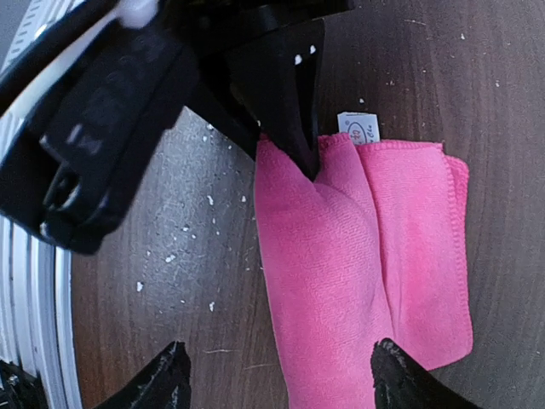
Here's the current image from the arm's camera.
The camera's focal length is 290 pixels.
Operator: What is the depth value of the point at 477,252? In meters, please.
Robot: 0.168 m
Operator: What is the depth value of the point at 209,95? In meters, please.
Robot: 0.106 m
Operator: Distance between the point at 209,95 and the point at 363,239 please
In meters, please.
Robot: 0.089 m
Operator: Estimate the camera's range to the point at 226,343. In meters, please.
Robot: 0.175 m
